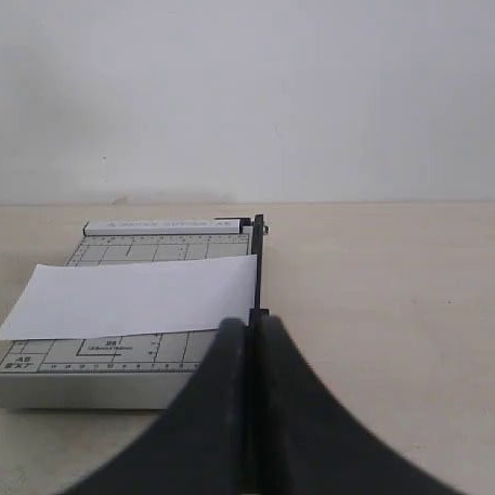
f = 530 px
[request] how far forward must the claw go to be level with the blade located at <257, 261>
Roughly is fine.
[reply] 0.35 m.
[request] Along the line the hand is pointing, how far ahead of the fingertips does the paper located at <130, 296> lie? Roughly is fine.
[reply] 0.31 m.
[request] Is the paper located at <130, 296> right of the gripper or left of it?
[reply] Left.
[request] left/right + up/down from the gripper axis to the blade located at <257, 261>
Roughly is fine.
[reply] 0.01 m right, then 0.15 m down.
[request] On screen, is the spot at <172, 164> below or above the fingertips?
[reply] Above.
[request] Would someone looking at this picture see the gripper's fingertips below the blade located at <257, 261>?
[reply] Yes.
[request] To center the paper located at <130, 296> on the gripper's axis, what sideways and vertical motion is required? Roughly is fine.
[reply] 0.10 m left, then 0.16 m down.
